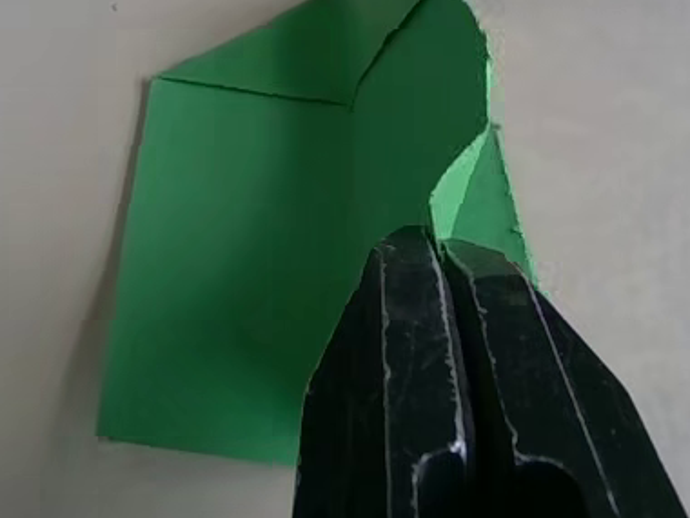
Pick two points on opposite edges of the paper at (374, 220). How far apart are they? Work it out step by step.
Actual size ≈ 7.5 cm
Opposite edges: (133, 188), (522, 240)
Size in pixels = √((522 - 133)² + (240 - 188)²) = 392 px
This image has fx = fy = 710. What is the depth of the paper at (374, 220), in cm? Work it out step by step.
Distance from the camera = focal length · actual size / size in pixels = 710 · 7.5 / 392 = 13.6 cm
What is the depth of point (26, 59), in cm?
14.7
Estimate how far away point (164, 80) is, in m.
0.150
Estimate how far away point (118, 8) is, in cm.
16.1
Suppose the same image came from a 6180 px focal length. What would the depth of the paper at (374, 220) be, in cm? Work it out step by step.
Distance from the camera = focal length · actual size / size in pixels = 6180 · 7.5 / 392 = 118.2 cm
